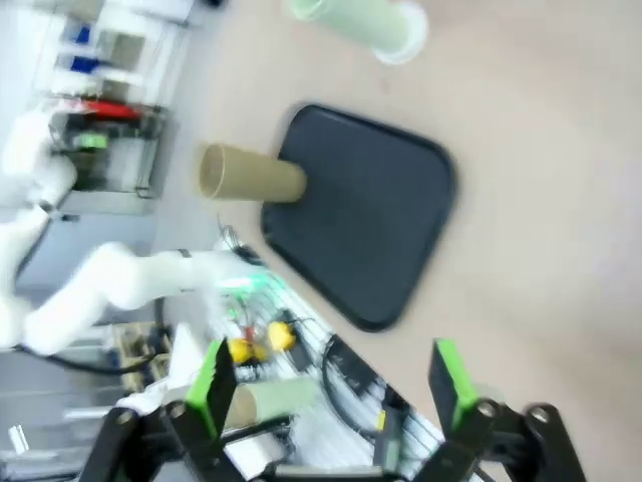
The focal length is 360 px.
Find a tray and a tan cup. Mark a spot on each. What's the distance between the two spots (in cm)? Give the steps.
Tray: pixel (367, 210), depth ≈ 48.8 cm
Tan cup: pixel (251, 172), depth ≈ 50.1 cm
Difference in the image plane ≈ 17.3 cm
Depth difference = 50.1 - 48.8 = 1.3 cm
Straight-line distance = √(difference in the image plane² + depth difference²) = √(17.3² + 1.3²) = 17.3 cm
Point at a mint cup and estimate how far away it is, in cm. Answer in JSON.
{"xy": [361, 20], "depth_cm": 35.9}
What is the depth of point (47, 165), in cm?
64.5
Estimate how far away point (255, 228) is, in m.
0.694
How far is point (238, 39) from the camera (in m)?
0.755
